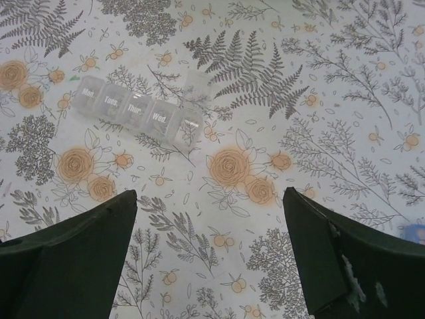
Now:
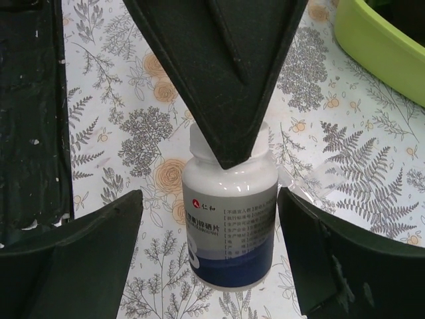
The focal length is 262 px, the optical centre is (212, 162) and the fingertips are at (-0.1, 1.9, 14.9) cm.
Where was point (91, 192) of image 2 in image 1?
[10, 220]
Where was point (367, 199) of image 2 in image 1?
[256, 87]
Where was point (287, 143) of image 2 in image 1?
[162, 79]
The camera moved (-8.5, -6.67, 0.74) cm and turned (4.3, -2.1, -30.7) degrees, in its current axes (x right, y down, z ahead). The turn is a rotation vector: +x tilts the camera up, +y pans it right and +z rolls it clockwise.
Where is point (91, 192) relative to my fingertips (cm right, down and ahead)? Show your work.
Match in image 1: (10, 220)
Lens distortion: small
Without the rotation = (10, 220) rotated by (-4.3, 2.1, 30.7) degrees = (18, 131)
Shift in x = 18 - 91 = -73 px
Pixels from centre = 18 - 212 = -194 px
Depth = (focal length · move right - pixels from centre · move ahead) / shift = (262 · (-8.5) - (-194) · 0.74) / (-73) = (-2227 - (-143.56)) / (-73) = -2083.44 / (-73) = 28.5 cm
Right of the camera ≈ -13.4 cm
Down from the camera ≈ 3.3 cm
Offset = (right, down, depth) - fingertips = (-13.4, 3.3, 28.5) - (-0.1, 1.9, 14.9) = (-13.3, 1.4, 13.6) cm
Between the fingers? no
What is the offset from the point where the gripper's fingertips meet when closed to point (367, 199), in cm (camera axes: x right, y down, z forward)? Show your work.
Match in image 1: (256, 87)
Lens distortion: small
Without the rotation = (256, 87) rotated by (-4.3, 2.1, 30.7) degrees = (292, 141)
Shift in x = 292 - 367 = -75 px
Pixels from centre = 292 - 212 = 80 px
Depth = (focal length · move right - pixels from centre · move ahead) / shift = (262 · (-8.5) - 80 · 0.74) / (-75) = (-2227 - 59.2) / (-75) = -2286.2 / (-75) = 30.5 cm
Right of the camera ≈ 18.3 cm
Down from the camera ≈ 4.4 cm
Offset = (right, down, depth) - fingertips = (18.3, 4.4, 30.5) - (-0.1, 1.9, 14.9) = (18.4, 2.5, 15.6) cm
Between the fingers? no
